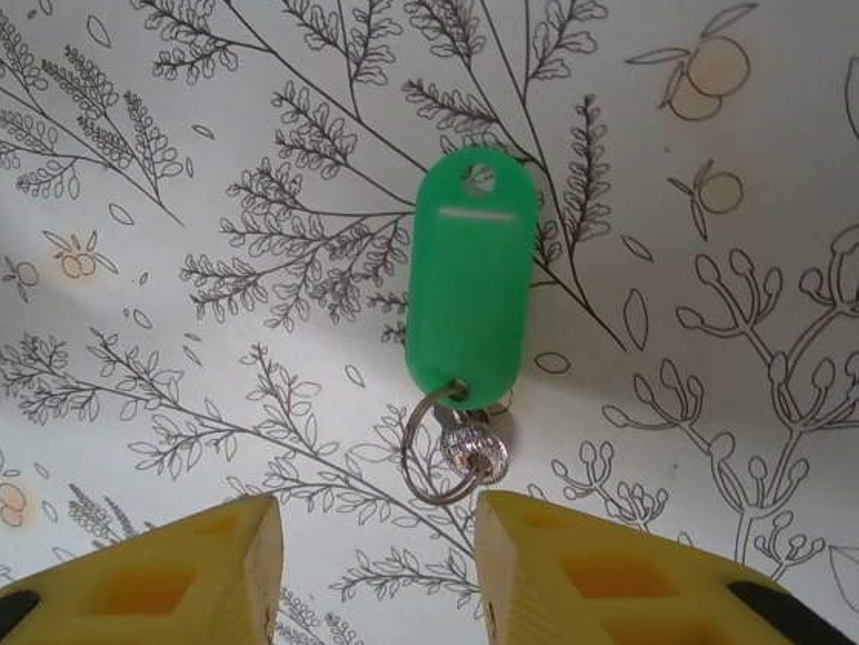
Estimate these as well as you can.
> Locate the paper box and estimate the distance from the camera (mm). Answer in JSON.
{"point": null, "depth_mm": null}
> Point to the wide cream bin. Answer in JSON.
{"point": null}
